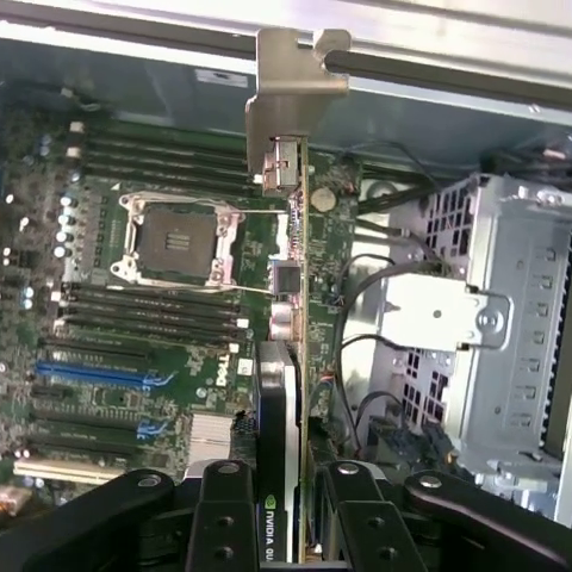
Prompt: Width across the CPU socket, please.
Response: 86 mm

